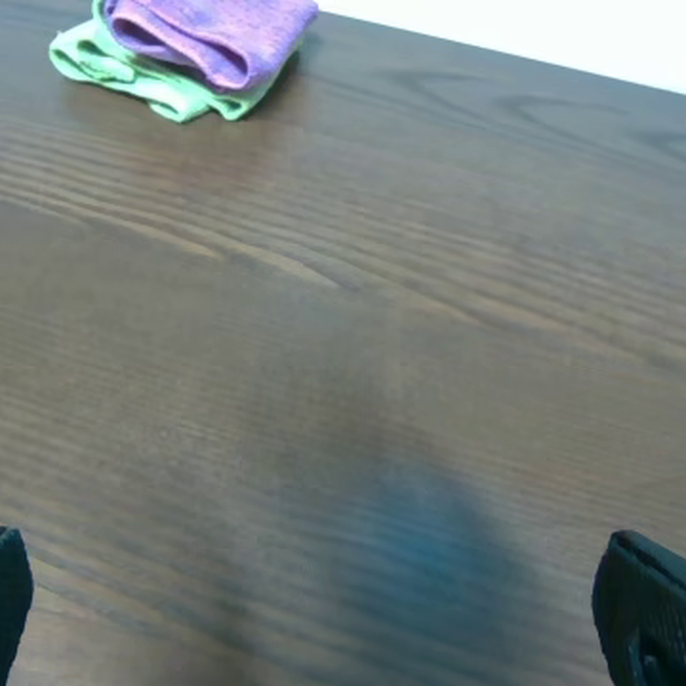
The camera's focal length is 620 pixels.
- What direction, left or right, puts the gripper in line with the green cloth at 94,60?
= left
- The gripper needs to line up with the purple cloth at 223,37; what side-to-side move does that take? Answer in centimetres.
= left 5.0
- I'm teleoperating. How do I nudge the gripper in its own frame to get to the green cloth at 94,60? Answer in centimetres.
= left 13.6, up 6.2, forward 36.1
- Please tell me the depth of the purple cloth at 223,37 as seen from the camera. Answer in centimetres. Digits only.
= 37.0
